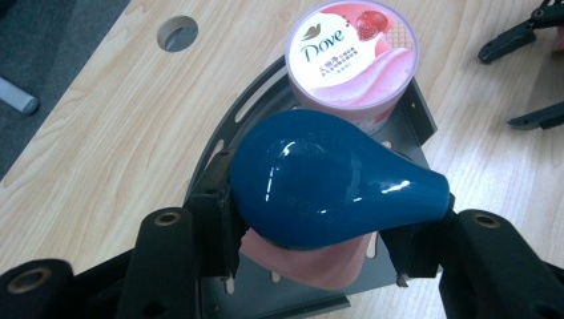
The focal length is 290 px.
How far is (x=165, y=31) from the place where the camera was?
0.34m

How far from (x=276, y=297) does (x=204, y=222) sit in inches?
7.36

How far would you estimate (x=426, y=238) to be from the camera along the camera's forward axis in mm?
80

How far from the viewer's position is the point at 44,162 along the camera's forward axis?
304mm

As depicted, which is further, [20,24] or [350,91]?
[20,24]

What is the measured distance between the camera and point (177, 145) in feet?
0.94

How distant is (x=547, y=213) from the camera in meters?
0.23

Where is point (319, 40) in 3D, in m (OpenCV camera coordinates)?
(0.028, -0.089, 0.216)

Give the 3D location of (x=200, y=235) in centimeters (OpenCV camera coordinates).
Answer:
(-2.2, 2.0, 7.6)

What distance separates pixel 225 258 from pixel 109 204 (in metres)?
0.26

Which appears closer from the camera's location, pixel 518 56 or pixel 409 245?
pixel 409 245

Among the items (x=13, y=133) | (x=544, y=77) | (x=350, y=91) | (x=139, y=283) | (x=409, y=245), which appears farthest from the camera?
(x=13, y=133)

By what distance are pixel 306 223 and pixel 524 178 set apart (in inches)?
9.92

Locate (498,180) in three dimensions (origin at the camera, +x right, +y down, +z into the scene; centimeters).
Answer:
(18.0, 1.7, 23.9)

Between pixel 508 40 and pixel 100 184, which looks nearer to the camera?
pixel 508 40

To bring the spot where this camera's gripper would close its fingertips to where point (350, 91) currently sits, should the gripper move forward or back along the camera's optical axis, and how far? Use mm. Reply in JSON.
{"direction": "forward", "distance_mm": 88}

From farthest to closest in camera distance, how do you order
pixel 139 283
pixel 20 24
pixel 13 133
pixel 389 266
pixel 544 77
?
1. pixel 20 24
2. pixel 13 133
3. pixel 544 77
4. pixel 389 266
5. pixel 139 283

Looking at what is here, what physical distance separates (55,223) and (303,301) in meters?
0.25

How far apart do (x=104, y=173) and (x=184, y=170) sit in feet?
0.28

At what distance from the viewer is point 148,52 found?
32.5 cm

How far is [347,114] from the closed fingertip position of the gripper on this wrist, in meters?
0.11

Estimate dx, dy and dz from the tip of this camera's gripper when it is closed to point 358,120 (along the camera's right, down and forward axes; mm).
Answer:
(48, -37, 103)

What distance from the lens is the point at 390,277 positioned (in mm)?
229

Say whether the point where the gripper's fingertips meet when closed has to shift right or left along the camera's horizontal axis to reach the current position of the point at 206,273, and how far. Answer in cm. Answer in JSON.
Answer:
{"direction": "left", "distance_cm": 3.0}

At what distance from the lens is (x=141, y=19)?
0.34 m

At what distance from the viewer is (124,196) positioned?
0.922ft

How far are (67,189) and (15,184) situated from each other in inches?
2.48
